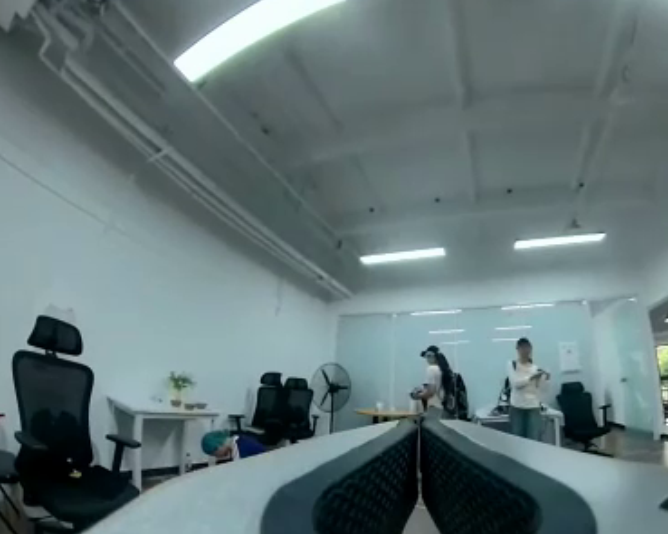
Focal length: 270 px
(1) What depth would a depth sensor at the camera report for the point at column 209, row 120? Report lengths in metres.
Solution: approx. 2.85 m
(2) Estimate the distance from the camera to the point at column 402, row 136. Report lengths in metres.
Solution: approx. 2.72 m
(3) Please verify whether the lens is less than 6.2 m from the point at column 563, row 319. True or false?
Solution: true
(4) what is distance of the point at column 239, row 277 to the camera
Report lengths in metres.
Solution: approx. 3.57 m
